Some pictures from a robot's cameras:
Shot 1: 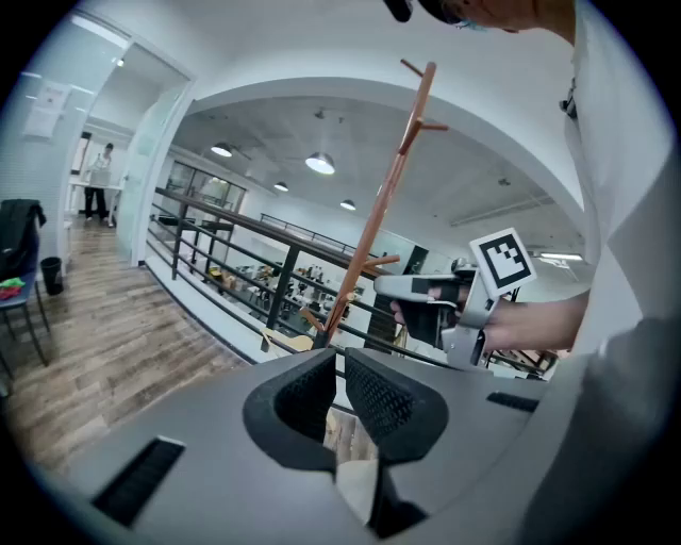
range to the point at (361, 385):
8.3 cm
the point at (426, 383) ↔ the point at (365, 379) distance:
3.4 cm
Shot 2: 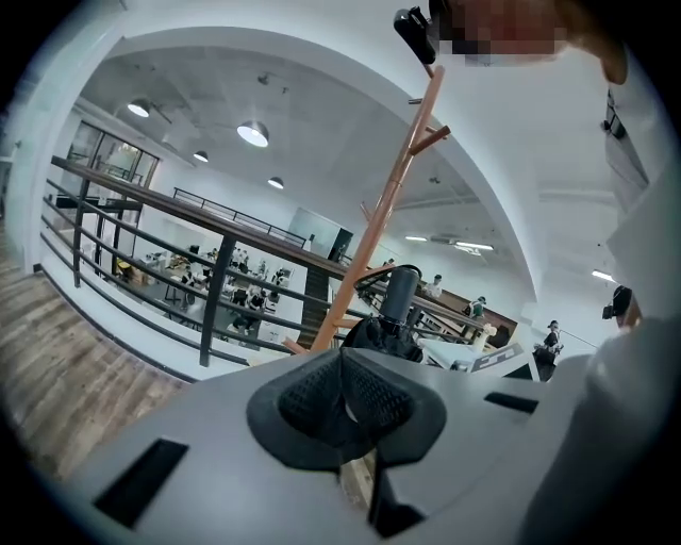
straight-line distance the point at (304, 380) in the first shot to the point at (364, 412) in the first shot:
4.4 cm
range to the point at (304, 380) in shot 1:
7.3 cm
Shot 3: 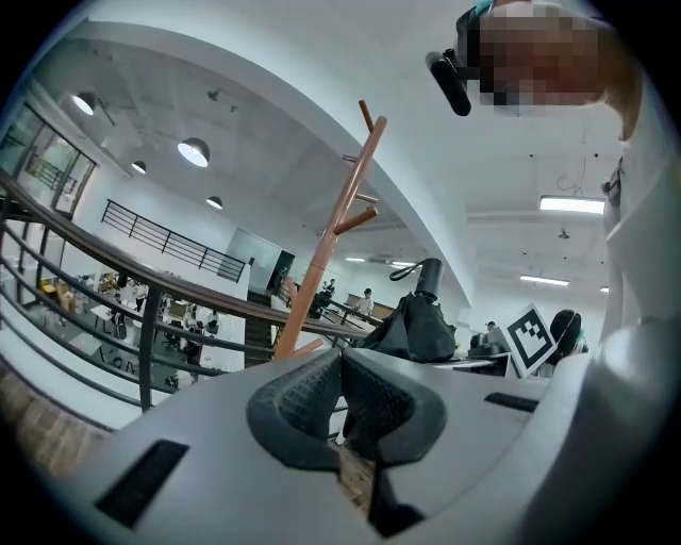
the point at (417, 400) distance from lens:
5.1 cm
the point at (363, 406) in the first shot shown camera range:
7.9 cm
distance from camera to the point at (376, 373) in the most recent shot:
7.3 cm
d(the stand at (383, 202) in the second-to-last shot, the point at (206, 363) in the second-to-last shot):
126.8 cm
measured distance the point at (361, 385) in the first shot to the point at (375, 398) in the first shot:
1.4 cm
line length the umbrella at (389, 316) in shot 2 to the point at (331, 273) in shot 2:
71.9 cm
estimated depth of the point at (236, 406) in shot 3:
4.5 cm
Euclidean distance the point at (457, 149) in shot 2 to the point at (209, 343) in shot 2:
218.6 cm
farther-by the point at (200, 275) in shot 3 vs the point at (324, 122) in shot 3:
350.8 cm
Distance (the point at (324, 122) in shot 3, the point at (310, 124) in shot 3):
10.4 cm
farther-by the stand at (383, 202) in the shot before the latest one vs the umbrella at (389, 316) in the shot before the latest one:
12.5 cm
